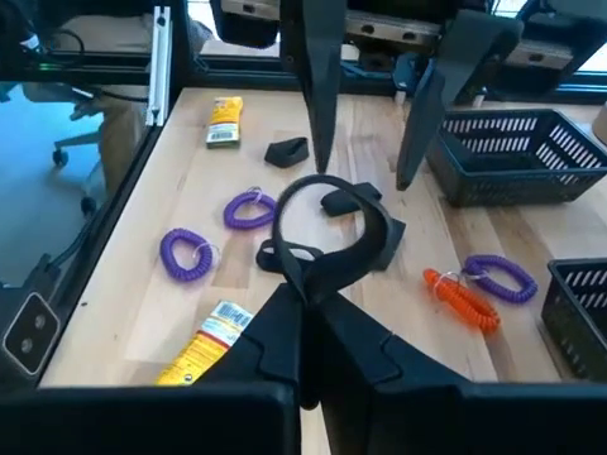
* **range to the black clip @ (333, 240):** 38.0 centimetres
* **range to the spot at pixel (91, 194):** 157.2 centimetres
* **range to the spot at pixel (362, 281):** 34.9 centimetres
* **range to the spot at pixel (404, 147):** 18.4 centimetres
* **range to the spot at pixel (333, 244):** 37.6 centimetres
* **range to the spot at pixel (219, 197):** 41.1 centimetres
